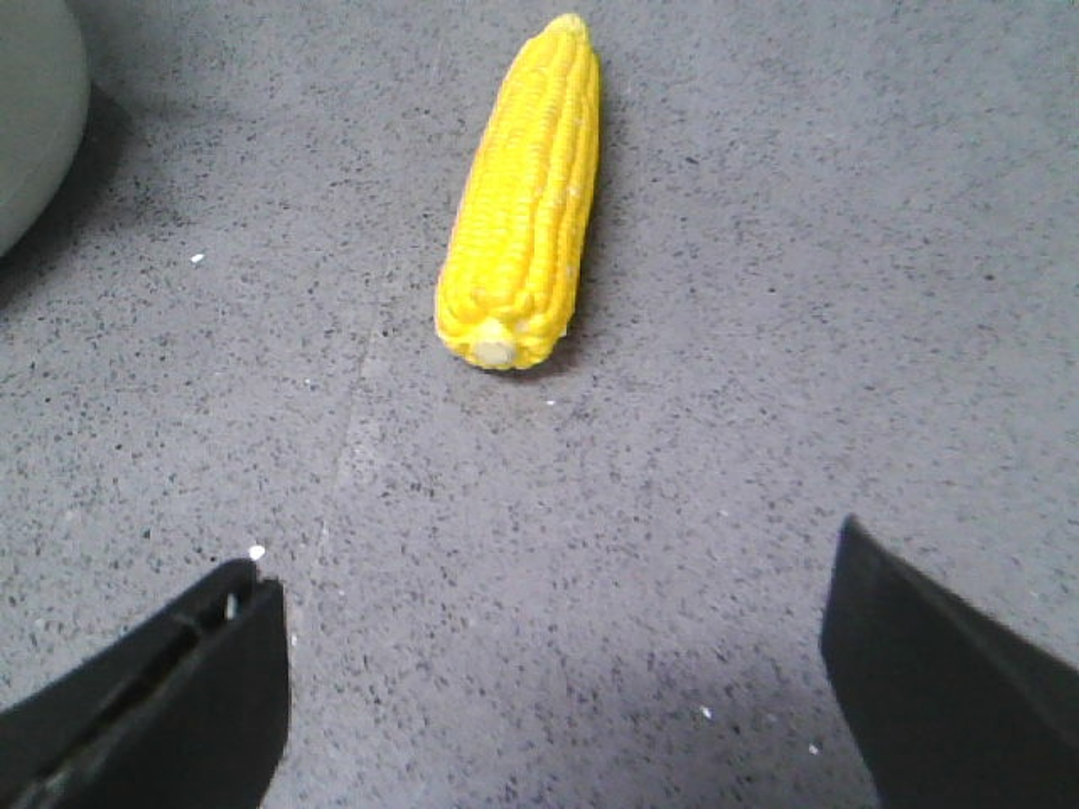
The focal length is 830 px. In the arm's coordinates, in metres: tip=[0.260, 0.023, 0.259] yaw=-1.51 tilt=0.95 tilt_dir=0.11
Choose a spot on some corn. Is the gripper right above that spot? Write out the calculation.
Corn: at (511, 270)
Going straight down, the gripper lands at: (589, 782)
Error right in the picture ≈ -0.018 m
Error up in the picture ≈ 0.146 m
Picture right, in the arm's axes = (cos(yaw), sin(yaw)) = (cos(-1.51), sin(-1.51)) = (0.061, -0.998)
Picture up, in the arm's axes = (-sin(yaw), cos(yaw)) = (0.998, 0.061)
Move = error right × picture right + error up × picture up = -0.018 × (0.061, -0.998) + 0.146 × (0.998, 0.061) = (0.145, 0.027) m
New position = tip + move = (0.260, 0.023) + (0.145, 0.027) = (0.405, 0.050) m
Distance to move = √(0.145² + 0.027²) = 0.147 m
Lined up (within 0.02 m)? 0.147 ≥ 0.02, so no
